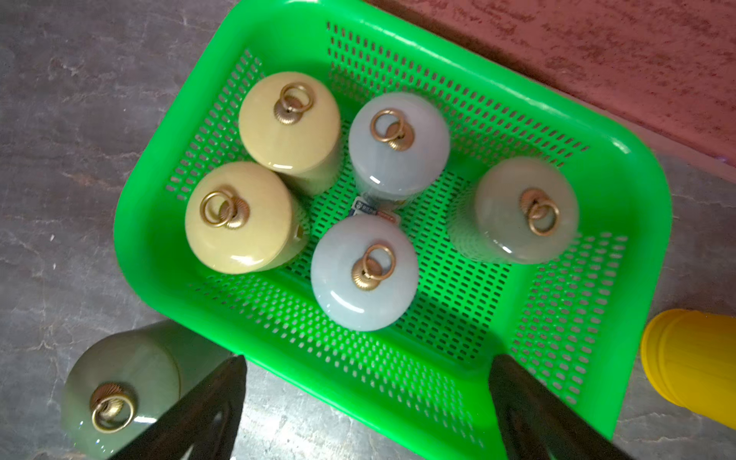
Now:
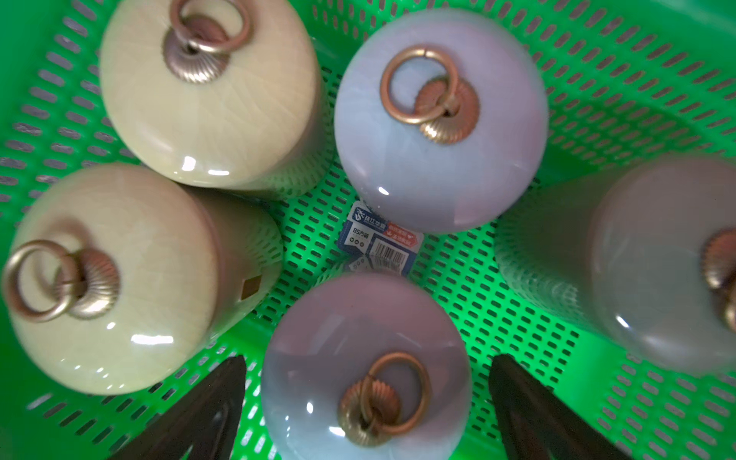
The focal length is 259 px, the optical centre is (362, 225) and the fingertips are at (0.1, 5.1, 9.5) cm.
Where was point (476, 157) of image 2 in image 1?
[413, 156]
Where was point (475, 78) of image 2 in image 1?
[412, 122]
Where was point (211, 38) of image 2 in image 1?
[295, 106]
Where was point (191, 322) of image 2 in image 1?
[280, 234]
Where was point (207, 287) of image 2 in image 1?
[288, 217]
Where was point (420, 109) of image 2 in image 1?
[388, 135]
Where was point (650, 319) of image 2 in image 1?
[504, 236]
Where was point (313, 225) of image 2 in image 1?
[329, 212]
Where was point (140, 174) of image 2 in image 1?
[256, 165]
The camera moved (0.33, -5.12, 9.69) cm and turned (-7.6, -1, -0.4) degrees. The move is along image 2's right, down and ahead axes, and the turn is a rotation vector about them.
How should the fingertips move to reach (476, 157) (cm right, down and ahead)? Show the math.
Match in image 1: (413, 156)
Lens distortion: small
With the camera's turn undone = (413, 156) rotated by (7.6, 1, 0.4) degrees = (421, 118)
Parallax in x = 421 − 476 = -55 px
Pixels from centre = 421 − 362 = 59 px
Depth = (focal length × move right − pixels from centre × move ahead) ÷ parallax = (259 × 0.33 − 59 × 9.69) ÷ (-55) = (85.47 − 571.71) ÷ (-55) = -486.24 ÷ (-55) = 8.8 cm
Right of the camera = (x − centre x) × depth ÷ focal length = (476 − 362) × 8.8 ÷ 259 = 3.9 cm
Down from the camera = (y − centre y) × depth ÷ focal length = (157 − 225) × 8.8 ÷ 259 = -2.3 cm
From the fingertips = (right, down, depth) − fingertips = (3.9, -2.3, 8.8) − (0.1, 5.1, 9.5) = (3.8, -7.4, -0.7) cm
Is that point where the fingertips would close? no
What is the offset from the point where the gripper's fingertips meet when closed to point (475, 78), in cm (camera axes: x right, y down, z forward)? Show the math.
Match in image 1: (412, 122)
Lens distortion: small
With the camera's turn undone = (412, 122) rotated by (7.6, 1, 0.4) degrees = (421, 80)
Parallax in x = 421 − 475 = -54 px
Pixels from centre = 421 − 362 = 59 px
Depth = (focal length × move right − pixels from centre × move ahead) ÷ parallax = (259 × 0.33 − 59 × 9.69) ÷ (-54) = (85.47 − 571.71) ÷ (-54) = -486.24 ÷ (-54) = 9.0 cm
Right of the camera ≈ 3.9 cm
Down from the camera ≈ -4.8 cm
From the fingertips = (right, down, depth) − fingertips = (3.9, -4.8, 9.0) − (0.1, 5.1, 9.5) = (3.8, -9.9, -0.5) cm
Is that point where the fingertips would close? no
